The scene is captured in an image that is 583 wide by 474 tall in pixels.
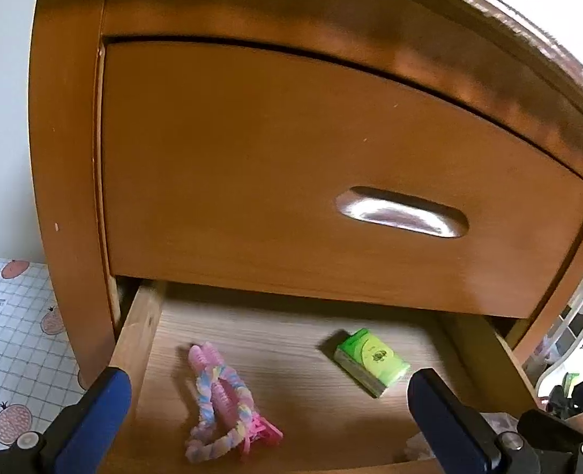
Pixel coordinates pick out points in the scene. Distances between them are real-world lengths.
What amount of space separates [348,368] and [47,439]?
0.904ft

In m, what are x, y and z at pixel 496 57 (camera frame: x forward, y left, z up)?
(0.144, -0.120, 0.108)

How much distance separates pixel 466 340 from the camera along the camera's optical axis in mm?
334

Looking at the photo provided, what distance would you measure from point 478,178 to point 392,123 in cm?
7.2

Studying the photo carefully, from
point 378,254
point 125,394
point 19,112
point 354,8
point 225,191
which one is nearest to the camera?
point 125,394

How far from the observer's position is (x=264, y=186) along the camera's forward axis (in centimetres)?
17.9

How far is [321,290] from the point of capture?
8.64 inches

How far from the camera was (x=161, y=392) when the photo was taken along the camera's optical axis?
8.88 inches

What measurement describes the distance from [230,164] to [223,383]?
15.6 cm

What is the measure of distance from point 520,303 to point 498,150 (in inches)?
6.27

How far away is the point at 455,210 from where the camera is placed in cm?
19.9

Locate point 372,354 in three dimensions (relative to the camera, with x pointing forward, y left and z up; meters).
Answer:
(0.290, -0.077, -0.108)

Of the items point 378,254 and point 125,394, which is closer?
point 125,394

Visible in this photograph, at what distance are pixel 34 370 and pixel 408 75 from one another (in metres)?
0.567

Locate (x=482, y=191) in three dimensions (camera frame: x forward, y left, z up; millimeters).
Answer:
(191, -127, 33)

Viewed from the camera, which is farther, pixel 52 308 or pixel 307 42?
pixel 52 308

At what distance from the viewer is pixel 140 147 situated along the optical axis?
15.9 cm

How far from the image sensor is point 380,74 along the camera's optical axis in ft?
0.506

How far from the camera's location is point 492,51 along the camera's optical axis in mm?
142

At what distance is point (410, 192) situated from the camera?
18.9 cm

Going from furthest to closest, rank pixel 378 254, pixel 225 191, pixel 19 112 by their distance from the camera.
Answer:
pixel 19 112, pixel 378 254, pixel 225 191

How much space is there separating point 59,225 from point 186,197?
8.5cm

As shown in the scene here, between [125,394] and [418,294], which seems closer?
[125,394]
